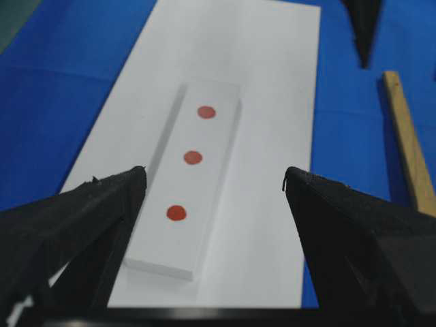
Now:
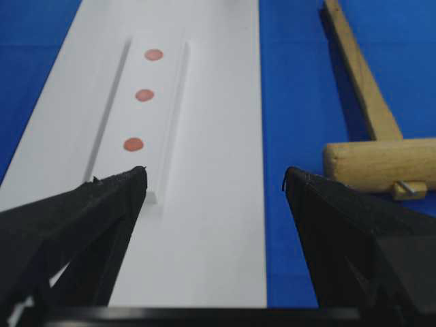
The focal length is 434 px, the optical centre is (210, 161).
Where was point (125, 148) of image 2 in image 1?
[167, 216]
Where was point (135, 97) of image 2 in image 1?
[184, 158]
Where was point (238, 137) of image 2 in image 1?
[281, 216]
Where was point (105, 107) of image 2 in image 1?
[151, 161]
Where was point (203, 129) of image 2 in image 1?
[246, 201]
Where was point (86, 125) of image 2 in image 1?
hidden
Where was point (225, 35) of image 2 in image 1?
[280, 96]
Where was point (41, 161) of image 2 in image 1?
hidden
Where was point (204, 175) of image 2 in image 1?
[242, 254]
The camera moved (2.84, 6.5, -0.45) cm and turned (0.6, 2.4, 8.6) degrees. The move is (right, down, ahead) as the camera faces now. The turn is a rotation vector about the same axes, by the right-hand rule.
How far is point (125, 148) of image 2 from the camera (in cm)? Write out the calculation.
In image 1: (167, 216)
Lens distortion: small
Without the rotation = (167, 216) rotated by (-0.6, -2.4, -8.6) degrees = (158, 228)
Shift in y = 228 − 148 = 80 px
Pixels from centre = 228 − 161 = 67 px
Depth = (focal length × move down − pixels from centre × move ahead) ÷ shift = (434 × 6.5 − 67 × (-0.45)) ÷ 80 = (2821 − (-30.15)) ÷ 80 = 2851.15 ÷ 80 = 35.6 cm
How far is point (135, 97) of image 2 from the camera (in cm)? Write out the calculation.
In image 1: (184, 158)
Lens distortion: small
Without the rotation = (184, 158) rotated by (-0.6, -2.4, -8.6) degrees = (166, 168)
Shift in y = 168 − 97 = 71 px
Pixels from centre = 168 − 161 = 7 px
Depth = (focal length × move down − pixels from centre × move ahead) ÷ shift = (434 × 6.5 − 7 × (-0.45)) ÷ 71 = (2821 − (-3.15)) ÷ 71 = 2824.15 ÷ 71 = 39.8 cm
